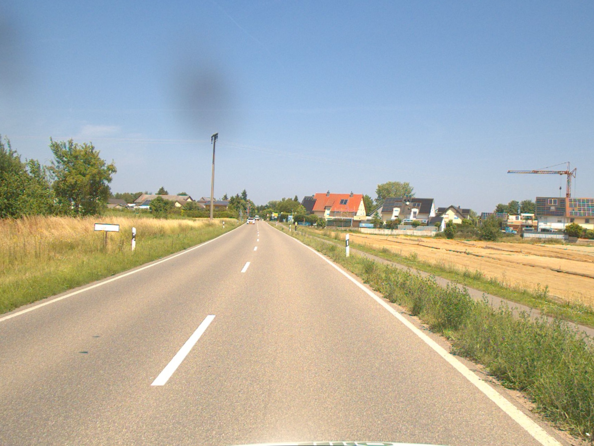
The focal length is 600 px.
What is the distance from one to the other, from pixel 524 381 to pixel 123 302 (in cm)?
740

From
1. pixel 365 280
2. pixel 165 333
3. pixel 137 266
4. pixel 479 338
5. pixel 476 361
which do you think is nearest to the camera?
pixel 476 361

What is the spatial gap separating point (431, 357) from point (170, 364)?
2.89 metres

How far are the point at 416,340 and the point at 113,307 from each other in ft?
17.4

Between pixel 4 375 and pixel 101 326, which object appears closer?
pixel 4 375

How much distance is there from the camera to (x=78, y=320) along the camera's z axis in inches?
356

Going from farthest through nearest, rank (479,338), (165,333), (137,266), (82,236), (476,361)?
(82,236) → (137,266) → (165,333) → (479,338) → (476,361)

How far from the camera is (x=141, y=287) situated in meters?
13.2

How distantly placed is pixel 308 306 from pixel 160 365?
485 centimetres

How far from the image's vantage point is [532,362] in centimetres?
578

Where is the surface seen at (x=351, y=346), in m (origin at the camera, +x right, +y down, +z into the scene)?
(0.67, 1.45, 7.38)

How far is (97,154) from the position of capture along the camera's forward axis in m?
41.4

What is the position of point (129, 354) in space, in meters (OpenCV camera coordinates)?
(-1.91, 1.42, 6.91)

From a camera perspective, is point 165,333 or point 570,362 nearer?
point 570,362

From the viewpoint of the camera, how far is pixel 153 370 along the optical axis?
20.1 ft

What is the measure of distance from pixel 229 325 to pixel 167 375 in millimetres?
2942

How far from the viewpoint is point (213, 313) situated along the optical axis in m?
9.70

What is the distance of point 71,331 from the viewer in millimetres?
8058

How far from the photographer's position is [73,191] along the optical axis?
41531 millimetres

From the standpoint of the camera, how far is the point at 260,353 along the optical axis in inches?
272

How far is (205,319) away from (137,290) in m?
4.11

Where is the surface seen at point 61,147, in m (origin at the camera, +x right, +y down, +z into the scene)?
(-16.21, -4.95, 41.63)

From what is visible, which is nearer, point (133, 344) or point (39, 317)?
point (133, 344)
